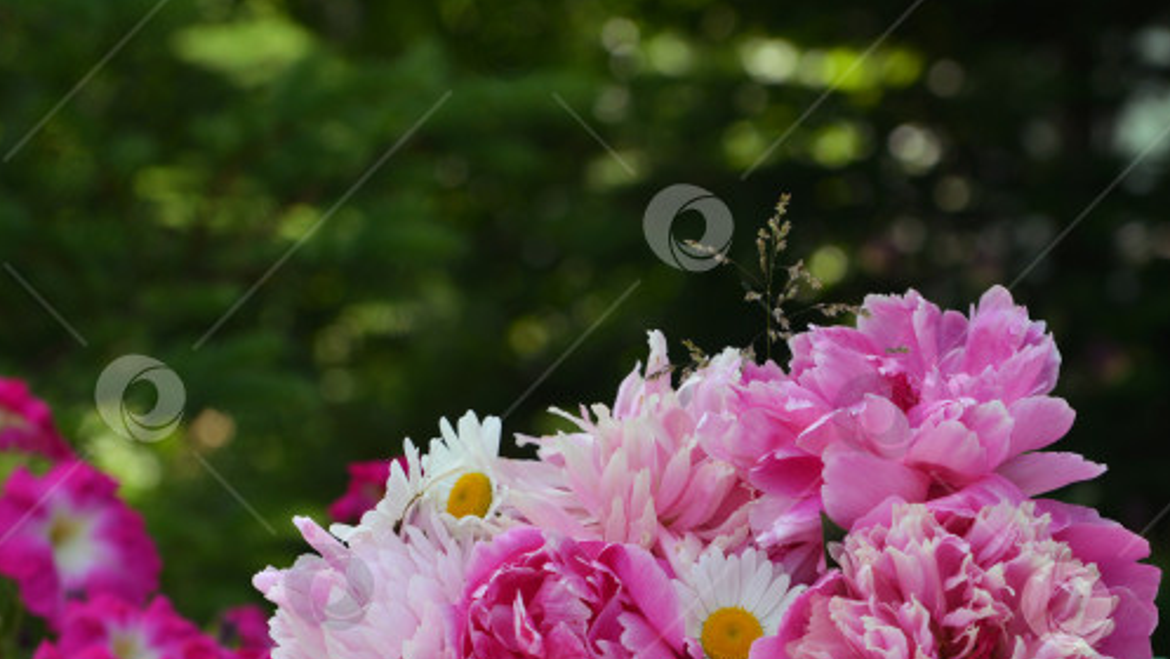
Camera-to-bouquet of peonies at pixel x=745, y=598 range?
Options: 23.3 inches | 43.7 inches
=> 43.7 inches
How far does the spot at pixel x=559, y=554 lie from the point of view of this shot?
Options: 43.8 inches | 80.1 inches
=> 43.8 inches
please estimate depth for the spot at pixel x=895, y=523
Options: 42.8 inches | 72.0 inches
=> 42.8 inches
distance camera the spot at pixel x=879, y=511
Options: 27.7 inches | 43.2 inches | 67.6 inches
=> 43.2 inches
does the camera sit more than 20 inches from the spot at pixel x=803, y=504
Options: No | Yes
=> Yes
